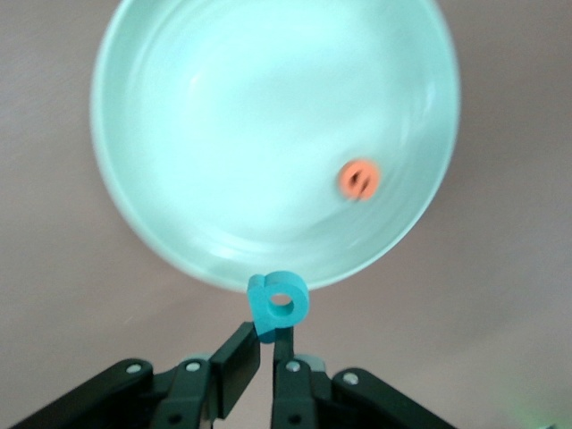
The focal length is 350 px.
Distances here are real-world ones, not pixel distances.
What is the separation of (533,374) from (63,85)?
1.473ft

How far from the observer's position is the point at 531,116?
23.0cm

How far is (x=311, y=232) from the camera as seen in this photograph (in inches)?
9.09

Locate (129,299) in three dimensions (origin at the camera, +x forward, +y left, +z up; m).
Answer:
(0.242, 0.112, -0.059)

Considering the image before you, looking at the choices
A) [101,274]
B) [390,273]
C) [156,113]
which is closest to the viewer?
[156,113]

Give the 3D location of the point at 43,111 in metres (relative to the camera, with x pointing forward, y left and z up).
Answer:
(0.191, 0.137, 0.058)

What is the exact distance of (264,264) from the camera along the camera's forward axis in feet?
0.76

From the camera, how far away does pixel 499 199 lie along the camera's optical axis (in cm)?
25.1

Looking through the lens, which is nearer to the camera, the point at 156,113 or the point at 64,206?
the point at 156,113

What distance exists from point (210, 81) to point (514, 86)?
0.19 meters

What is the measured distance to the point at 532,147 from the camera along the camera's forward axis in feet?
0.78

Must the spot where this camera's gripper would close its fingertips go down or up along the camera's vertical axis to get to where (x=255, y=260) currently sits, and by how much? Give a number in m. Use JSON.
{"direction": "up", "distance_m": 0.030}

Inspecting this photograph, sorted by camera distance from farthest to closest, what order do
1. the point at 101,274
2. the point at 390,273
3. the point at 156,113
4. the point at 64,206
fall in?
1. the point at 390,273
2. the point at 101,274
3. the point at 64,206
4. the point at 156,113

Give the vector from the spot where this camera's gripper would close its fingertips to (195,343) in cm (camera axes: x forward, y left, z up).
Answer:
(10.0, 6.0, -3.8)

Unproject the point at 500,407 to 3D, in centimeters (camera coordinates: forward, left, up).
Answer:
(34.5, -21.3, -19.3)

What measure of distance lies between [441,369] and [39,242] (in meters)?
0.33

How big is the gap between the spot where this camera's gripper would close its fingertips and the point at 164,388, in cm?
6.4

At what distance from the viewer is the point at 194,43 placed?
0.18 metres

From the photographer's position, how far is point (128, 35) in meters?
0.17

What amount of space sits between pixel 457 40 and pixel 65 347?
1.096ft

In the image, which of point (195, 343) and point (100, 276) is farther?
point (195, 343)

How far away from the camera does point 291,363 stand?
0.389ft

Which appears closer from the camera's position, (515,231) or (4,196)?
(4,196)

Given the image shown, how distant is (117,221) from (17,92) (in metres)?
0.09

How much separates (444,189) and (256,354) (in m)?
0.17

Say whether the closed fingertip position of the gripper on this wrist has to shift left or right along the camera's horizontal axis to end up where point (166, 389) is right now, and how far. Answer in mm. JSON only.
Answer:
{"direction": "left", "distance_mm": 27}

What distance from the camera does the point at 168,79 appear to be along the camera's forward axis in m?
0.19
